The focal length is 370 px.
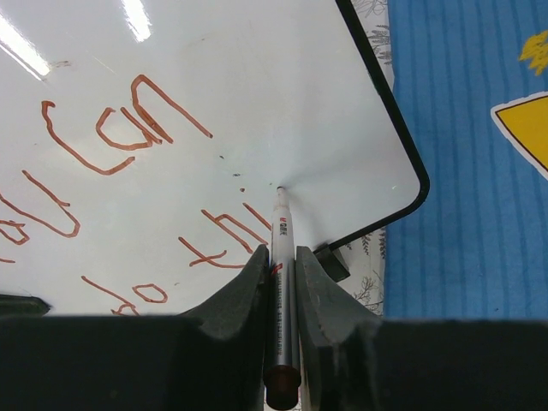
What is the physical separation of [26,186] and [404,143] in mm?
210

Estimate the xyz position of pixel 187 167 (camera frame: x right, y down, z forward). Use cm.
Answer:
(-4.7, -2.1, 20.5)

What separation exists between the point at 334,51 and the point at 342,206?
91 mm

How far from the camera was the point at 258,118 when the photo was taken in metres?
0.190

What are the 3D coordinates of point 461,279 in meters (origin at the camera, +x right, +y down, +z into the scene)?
(0.115, 0.045, 0.221)

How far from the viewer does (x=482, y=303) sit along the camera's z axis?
21.5 centimetres

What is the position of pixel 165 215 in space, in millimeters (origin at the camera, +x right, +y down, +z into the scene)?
(-65, 6, 224)

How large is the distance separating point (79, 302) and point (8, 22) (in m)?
0.185

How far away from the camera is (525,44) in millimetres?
240

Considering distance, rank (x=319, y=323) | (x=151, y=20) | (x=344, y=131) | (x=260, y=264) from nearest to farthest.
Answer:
(x=319, y=323) → (x=260, y=264) → (x=151, y=20) → (x=344, y=131)

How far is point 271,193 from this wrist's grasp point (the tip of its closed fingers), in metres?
0.074

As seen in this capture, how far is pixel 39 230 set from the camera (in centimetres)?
22.8

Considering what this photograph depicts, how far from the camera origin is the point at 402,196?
22.3 cm

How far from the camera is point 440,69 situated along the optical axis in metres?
0.255

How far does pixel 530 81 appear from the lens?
233 mm

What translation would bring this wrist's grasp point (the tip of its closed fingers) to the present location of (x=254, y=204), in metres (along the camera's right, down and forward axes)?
(-0.016, -0.021, 0.073)

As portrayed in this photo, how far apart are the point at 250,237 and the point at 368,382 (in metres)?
0.202

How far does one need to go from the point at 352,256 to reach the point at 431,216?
62mm

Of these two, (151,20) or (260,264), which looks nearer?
(260,264)

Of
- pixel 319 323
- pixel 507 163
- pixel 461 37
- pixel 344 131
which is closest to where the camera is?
pixel 319 323

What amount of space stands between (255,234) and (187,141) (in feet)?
0.242

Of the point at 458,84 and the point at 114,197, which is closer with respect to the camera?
the point at 114,197

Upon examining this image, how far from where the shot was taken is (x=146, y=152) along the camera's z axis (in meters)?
0.198

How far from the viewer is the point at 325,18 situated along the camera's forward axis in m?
0.163

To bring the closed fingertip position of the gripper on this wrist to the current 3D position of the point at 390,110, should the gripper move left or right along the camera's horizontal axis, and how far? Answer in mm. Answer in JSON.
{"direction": "right", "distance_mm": 56}

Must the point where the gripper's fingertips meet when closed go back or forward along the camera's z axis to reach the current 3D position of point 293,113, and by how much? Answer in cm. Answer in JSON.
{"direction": "forward", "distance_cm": 4.0}
